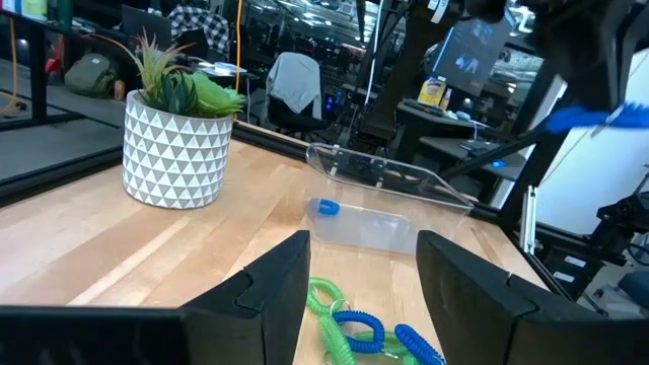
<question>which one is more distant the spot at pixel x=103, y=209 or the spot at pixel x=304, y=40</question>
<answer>the spot at pixel x=304, y=40</answer>
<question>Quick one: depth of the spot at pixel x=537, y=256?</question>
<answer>762 mm</answer>
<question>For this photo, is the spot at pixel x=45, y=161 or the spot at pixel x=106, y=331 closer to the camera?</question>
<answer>the spot at pixel x=106, y=331</answer>
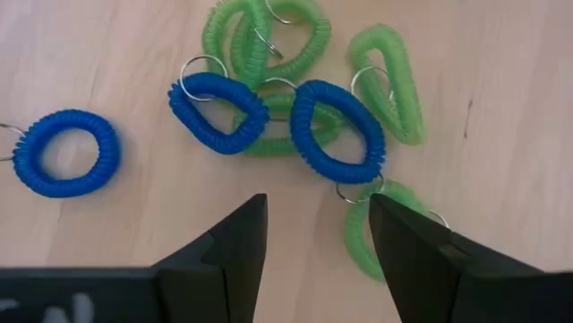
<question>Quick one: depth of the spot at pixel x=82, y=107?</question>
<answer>164 mm</answer>
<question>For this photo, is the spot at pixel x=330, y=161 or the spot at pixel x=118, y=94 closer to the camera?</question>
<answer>the spot at pixel x=330, y=161</answer>
